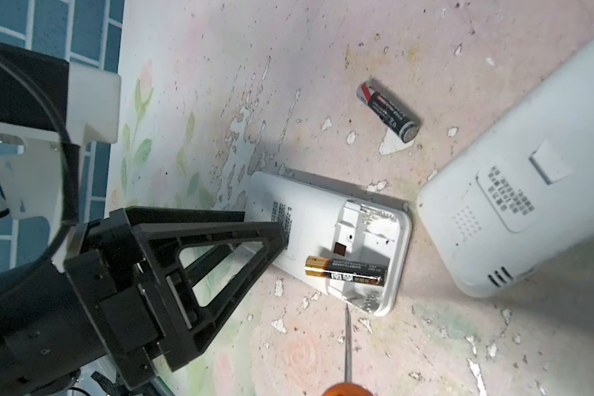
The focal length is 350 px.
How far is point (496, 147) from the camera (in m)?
0.14
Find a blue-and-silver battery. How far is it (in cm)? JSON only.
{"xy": [398, 122], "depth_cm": 17.6}
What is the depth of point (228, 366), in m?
0.29
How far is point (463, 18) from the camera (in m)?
0.17
